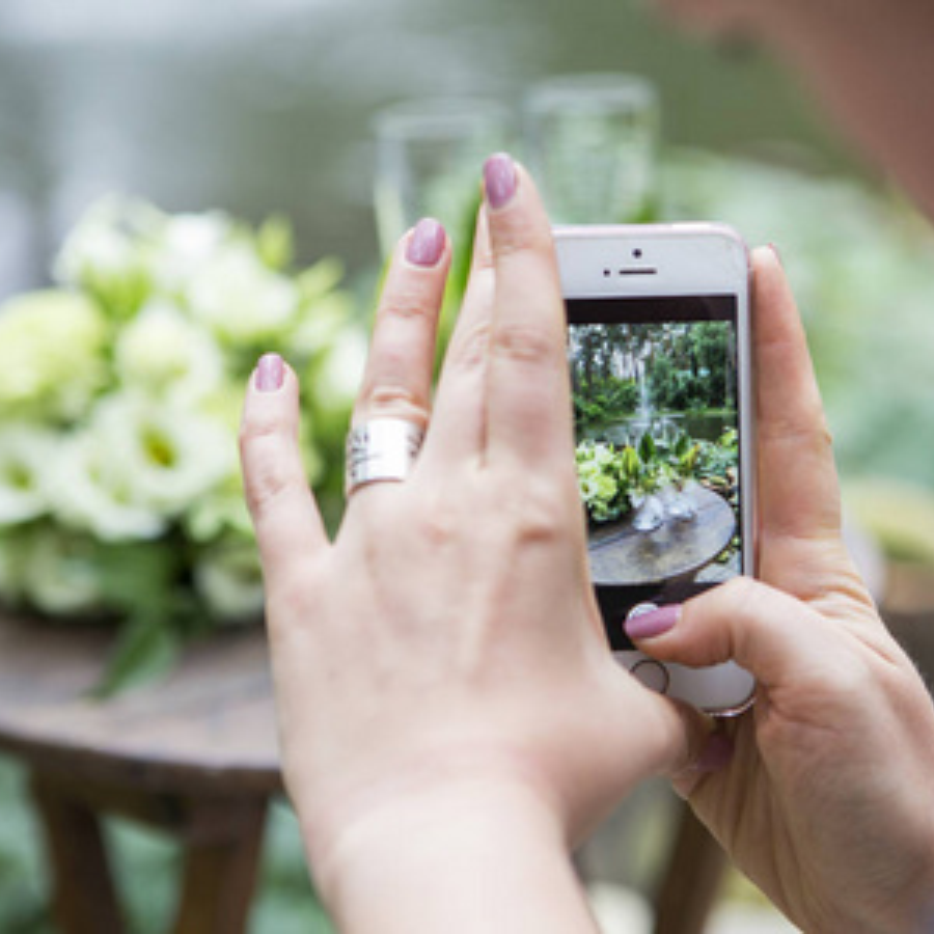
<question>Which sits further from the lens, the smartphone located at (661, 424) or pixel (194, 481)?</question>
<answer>Pixel (194, 481).</answer>
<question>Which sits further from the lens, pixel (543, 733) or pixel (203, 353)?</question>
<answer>Pixel (203, 353).</answer>
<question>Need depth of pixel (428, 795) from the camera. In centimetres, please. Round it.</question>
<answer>About 43 cm.</answer>
